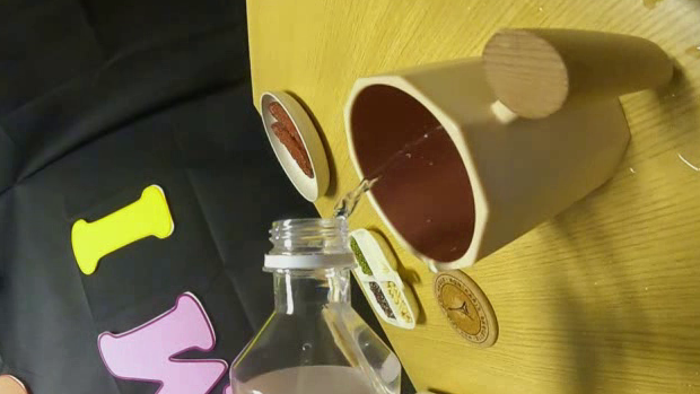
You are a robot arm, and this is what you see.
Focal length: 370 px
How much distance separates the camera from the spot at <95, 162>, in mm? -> approximately 867 mm
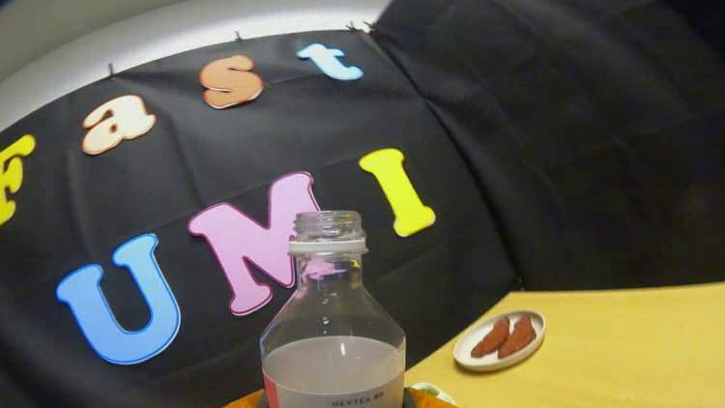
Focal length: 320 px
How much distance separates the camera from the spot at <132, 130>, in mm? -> approximately 725 mm
